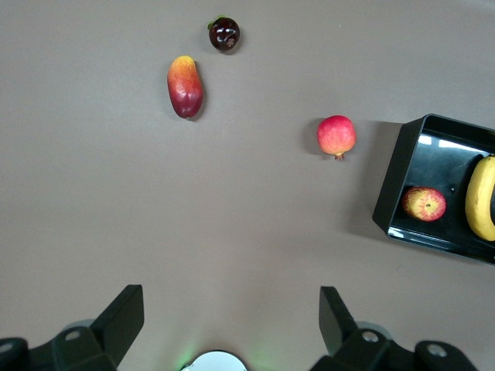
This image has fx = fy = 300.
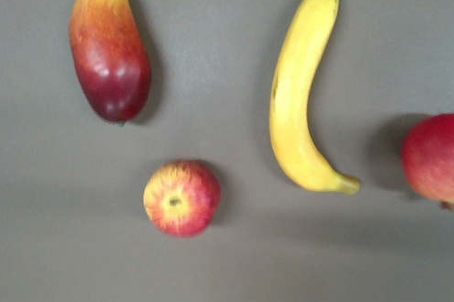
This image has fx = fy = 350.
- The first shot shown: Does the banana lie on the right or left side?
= right
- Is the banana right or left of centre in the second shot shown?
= right
